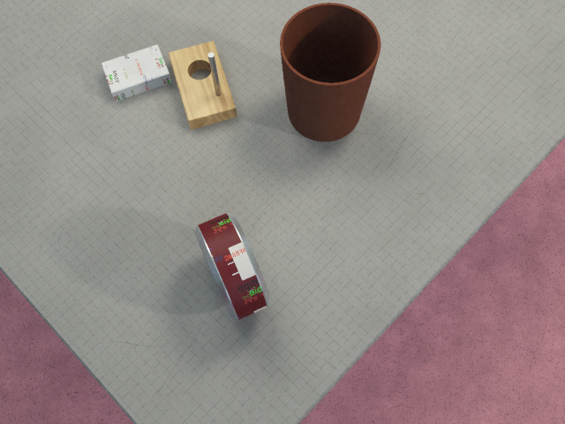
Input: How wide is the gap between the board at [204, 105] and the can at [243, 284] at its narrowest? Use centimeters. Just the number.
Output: 12.1
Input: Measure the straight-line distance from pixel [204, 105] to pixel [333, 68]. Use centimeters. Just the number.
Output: 13.2
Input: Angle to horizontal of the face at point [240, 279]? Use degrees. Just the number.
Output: 34
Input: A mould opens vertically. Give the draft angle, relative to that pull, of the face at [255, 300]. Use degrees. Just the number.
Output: 22
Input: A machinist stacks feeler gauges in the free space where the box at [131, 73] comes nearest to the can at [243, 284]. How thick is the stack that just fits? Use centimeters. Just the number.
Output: 18.0
